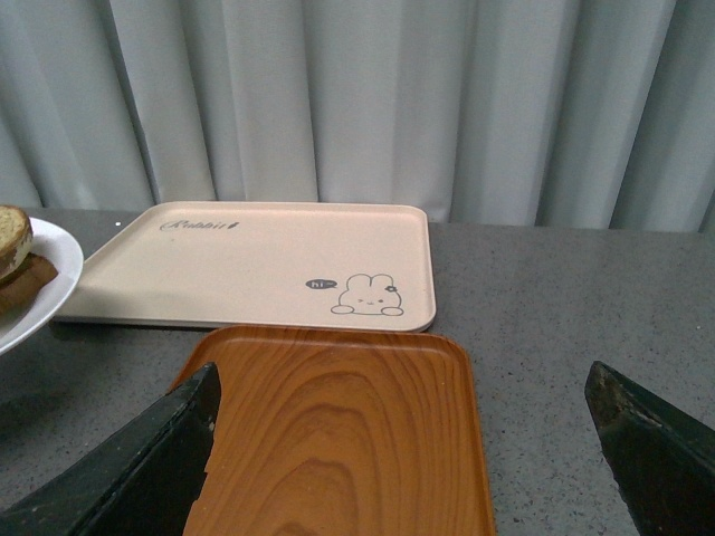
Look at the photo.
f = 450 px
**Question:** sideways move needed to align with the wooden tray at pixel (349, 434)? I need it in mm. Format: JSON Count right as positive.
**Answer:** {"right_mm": -15}

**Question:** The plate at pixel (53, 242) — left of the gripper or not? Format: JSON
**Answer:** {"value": true}

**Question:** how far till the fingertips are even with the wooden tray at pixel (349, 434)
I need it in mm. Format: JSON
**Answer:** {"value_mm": 136}

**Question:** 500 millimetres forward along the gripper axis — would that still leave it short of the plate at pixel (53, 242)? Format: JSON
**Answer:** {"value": false}

